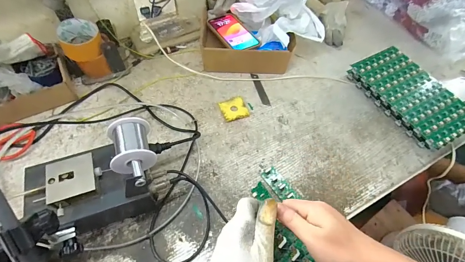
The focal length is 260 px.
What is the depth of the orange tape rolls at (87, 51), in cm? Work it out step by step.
Edges: (71, 18), (97, 78)
Actual span ≈ 14.8 cm
Apparent span = sqrt((97 - 71)^2 + (78 - 18)^2) = 65 px
Depth = focal length * actual span / apparent span = 260 * 14.8 / 65 = 59.2 cm
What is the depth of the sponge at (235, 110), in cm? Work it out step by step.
Edges: (223, 116), (248, 107)
Actual span ≈ 5.9 cm
Apparent span = sqrt((248 - 223)^2 + (116 - 107)^2) = 27 px
Depth = focal length * actual span / apparent span = 260 * 5.9 / 27 = 56.8 cm
